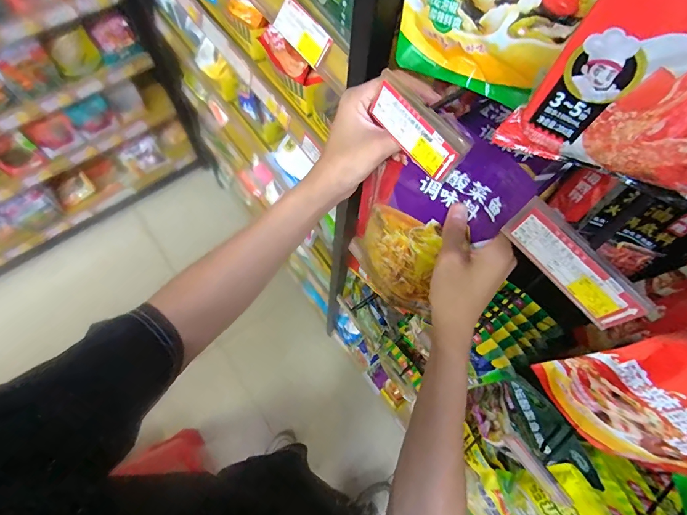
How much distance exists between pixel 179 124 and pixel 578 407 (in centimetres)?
172.0

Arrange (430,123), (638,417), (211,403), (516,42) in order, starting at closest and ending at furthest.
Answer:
1. (516,42)
2. (430,123)
3. (638,417)
4. (211,403)

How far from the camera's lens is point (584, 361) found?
41.9cm

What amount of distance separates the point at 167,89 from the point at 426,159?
144.1cm

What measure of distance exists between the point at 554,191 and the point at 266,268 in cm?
38.9

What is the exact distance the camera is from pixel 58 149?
126.3 cm

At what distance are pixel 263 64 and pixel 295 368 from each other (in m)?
1.228

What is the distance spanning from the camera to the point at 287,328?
1616 mm

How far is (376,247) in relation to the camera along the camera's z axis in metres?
0.479

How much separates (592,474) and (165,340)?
0.608 m

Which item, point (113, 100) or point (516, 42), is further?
point (113, 100)

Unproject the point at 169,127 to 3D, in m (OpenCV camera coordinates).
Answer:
(-0.754, -0.563, 1.600)

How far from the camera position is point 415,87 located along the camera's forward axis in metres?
0.319

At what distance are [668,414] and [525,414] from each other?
0.951 ft

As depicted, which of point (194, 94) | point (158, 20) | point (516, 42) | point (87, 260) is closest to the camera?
point (516, 42)

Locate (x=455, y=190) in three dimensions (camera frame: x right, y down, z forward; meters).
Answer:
(0.111, -0.066, 0.366)

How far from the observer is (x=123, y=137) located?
4.669 feet

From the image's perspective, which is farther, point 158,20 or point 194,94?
point 194,94

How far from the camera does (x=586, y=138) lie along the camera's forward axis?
0.246 m

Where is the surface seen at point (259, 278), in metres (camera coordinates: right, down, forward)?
(-0.092, 0.023, 0.403)

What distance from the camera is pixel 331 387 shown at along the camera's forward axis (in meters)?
1.505

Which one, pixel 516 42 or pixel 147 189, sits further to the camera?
pixel 147 189

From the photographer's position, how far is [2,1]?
928mm
